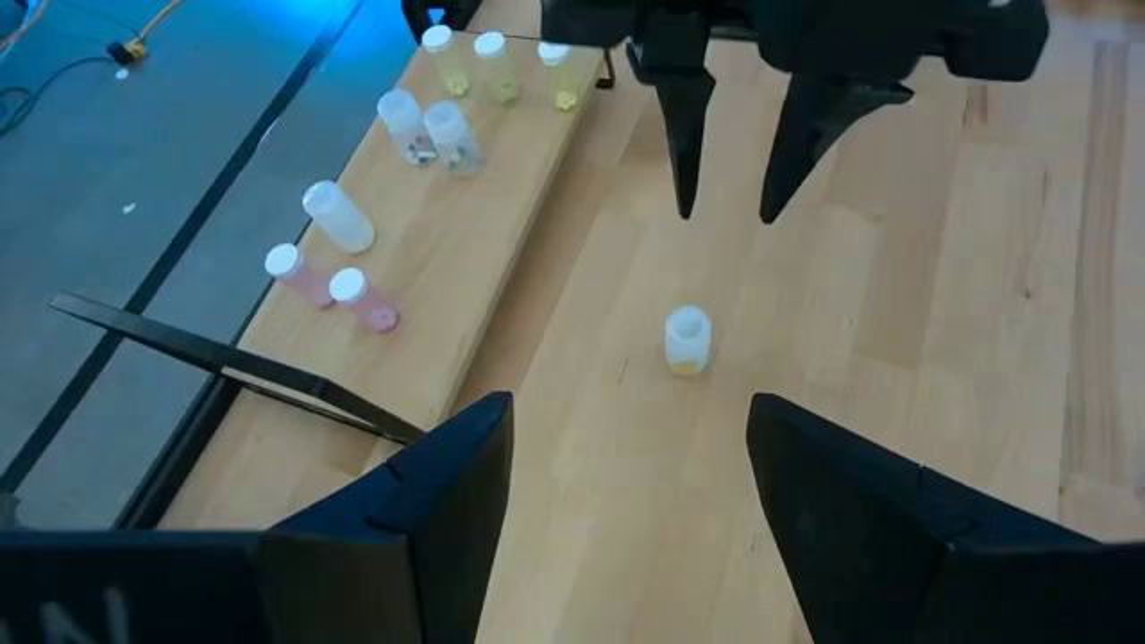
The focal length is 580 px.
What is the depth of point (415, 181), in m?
0.52
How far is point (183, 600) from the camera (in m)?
0.04
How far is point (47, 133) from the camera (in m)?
2.18
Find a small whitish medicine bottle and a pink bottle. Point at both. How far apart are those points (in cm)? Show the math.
Small whitish medicine bottle: pixel (328, 204), depth ≈ 45.1 cm
Pink bottle: pixel (288, 267), depth ≈ 42.8 cm
Gap across the image ≈ 5.5 cm
Depth gap = 45.1 - 42.8 = 2.3 cm
Distance = √(gap across the image² + depth gap²) = √(5.5² + 2.3²) = 6.0 cm
